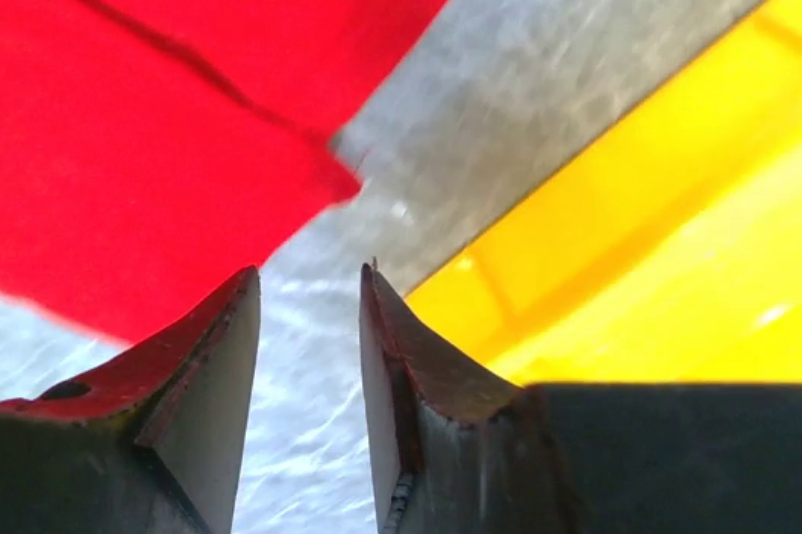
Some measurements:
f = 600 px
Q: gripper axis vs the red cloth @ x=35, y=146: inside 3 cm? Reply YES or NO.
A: NO
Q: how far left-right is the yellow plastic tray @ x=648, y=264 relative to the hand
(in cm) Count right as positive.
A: 10.2
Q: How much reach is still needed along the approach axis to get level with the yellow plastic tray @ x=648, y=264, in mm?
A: 21
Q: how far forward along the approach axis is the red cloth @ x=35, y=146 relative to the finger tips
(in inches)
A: 1.8
